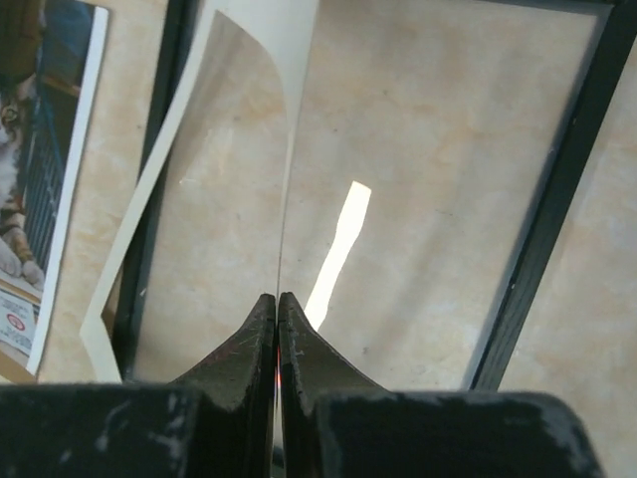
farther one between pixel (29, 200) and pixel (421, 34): pixel (29, 200)
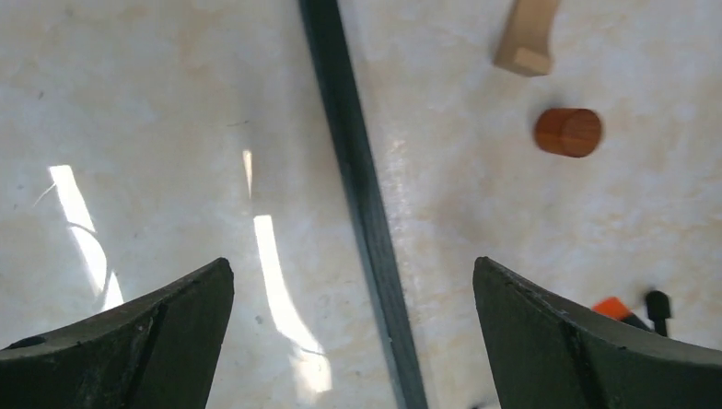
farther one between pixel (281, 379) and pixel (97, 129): pixel (281, 379)
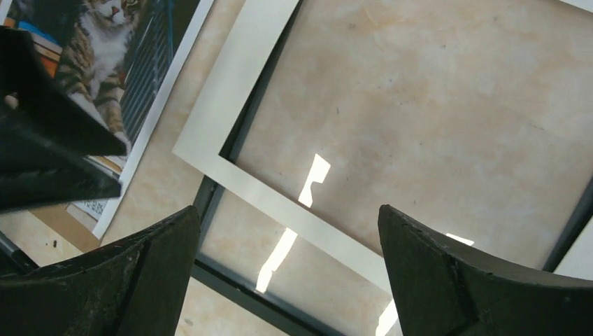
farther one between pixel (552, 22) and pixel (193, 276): pixel (193, 276)
